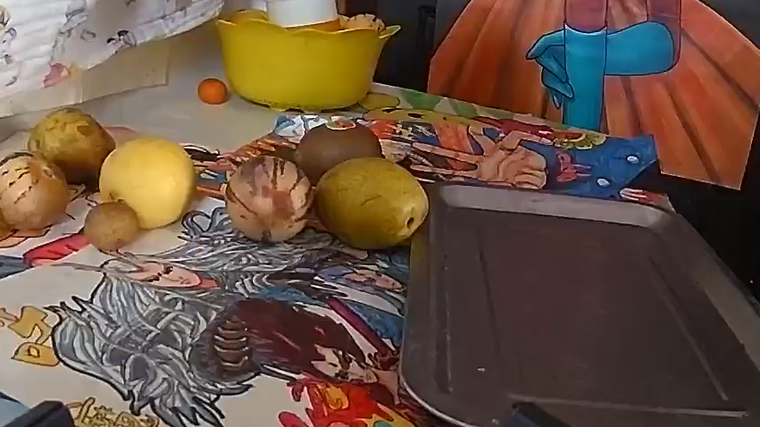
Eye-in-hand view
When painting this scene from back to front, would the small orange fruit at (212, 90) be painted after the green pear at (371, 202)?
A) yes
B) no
B
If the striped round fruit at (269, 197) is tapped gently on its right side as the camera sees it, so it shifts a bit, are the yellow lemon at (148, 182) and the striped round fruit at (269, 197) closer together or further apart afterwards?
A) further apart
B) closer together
B
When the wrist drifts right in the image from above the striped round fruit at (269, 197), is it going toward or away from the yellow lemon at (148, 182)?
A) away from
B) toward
A
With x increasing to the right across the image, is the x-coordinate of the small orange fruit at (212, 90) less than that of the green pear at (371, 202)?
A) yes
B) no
A
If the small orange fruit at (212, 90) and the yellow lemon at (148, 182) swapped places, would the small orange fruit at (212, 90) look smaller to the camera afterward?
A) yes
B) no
B
